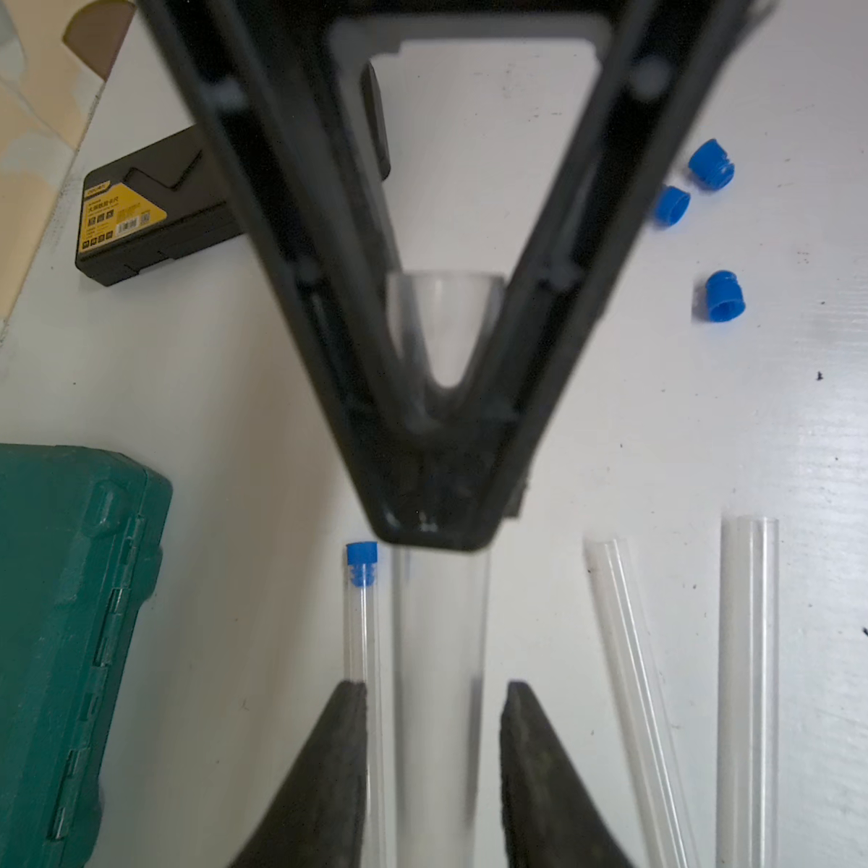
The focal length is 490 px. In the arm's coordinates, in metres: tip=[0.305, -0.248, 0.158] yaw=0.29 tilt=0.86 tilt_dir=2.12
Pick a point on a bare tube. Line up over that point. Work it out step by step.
Bare tube: pixel (746, 833)
Spot straight below the gripper: (525, 659)
Offset right in the image ≈ 0.079 m
Offset up in the image ≈ -0.056 m
Image right, in the arm's axes = (cos(yaw), sin(yaw)) = (cos(0.29), sin(0.29)) = (0.958, 0.286)
Image up, in the arm's axes = (-sin(yaw), cos(yaw)) = (-0.286, 0.958)
Move = offset right · image right + offset up · image up = 0.079 · (0.958, 0.286) + (-0.056) · (-0.286, 0.958) = (0.092, -0.031) m
New position = tip + move = (0.305, -0.248) + (0.092, -0.031) = (0.397, -0.279) m
Distance to move = √(0.092² + (-0.031)²) = 0.097 m
Lined up already (within 0.02 m)? 0.097 ≥ 0.02, so no
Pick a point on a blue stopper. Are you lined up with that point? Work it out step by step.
Blue stopper: pixel (712, 167)
Spot straight below the gripper: (525, 659)
Offset right in the image ≈ 0.115 m
Offset up in the image ≈ 0.224 m
Image right, in the arm's axes = (cos(yaw), sin(yaw)) = (cos(0.29), sin(0.29)) = (0.958, 0.286)
Image up, in the arm's axes = (-sin(yaw), cos(yaw)) = (-0.286, 0.958)
Move = offset right · image right + offset up · image up = 0.115 · (0.958, 0.286) + 0.224 · (-0.286, 0.958) = (0.046, 0.247) m
New position = tip + move = (0.305, -0.248) + (0.046, 0.247) = (0.351, -0.001) m
Distance to move = √(0.046² + 0.247²) = 0.251 m
Lined up (within 0.02 m)? 0.251 ≥ 0.02, so no
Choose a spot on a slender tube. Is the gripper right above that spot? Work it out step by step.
Slender tube: pixel (644, 721)
Spot straight below the gripper: (525, 659)
Offset right in the image ≈ 0.049 m
Offset up in the image ≈ -0.022 m
Image right, in the arm's axes = (cos(yaw), sin(yaw)) = (cos(0.29), sin(0.29)) = (0.958, 0.286)
Image up, in the arm's axes = (-sin(yaw), cos(yaw)) = (-0.286, 0.958)
Move = offset right · image right + offset up · image up = 0.049 · (0.958, 0.286) + (-0.022) · (-0.286, 0.958) = (0.053, -0.007) m
New position = tip + move = (0.305, -0.248) + (0.053, -0.007) = (0.358, -0.255) m
Distance to move = √(0.053² + (-0.007)²) = 0.053 m
Lined up (within 0.02 m)? 0.053 ≥ 0.02, so no
